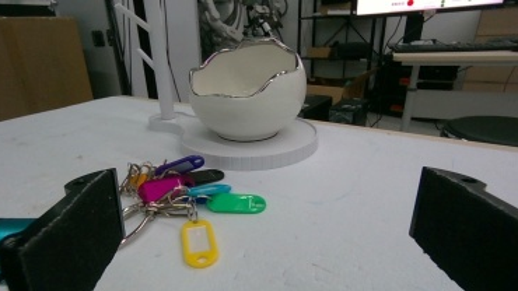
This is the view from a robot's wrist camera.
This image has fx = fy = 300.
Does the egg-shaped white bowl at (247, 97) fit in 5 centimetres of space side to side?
No
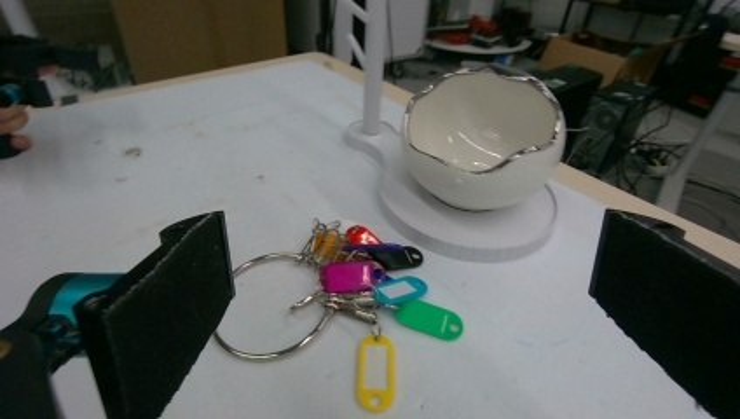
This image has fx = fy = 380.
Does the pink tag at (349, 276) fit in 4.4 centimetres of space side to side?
Yes
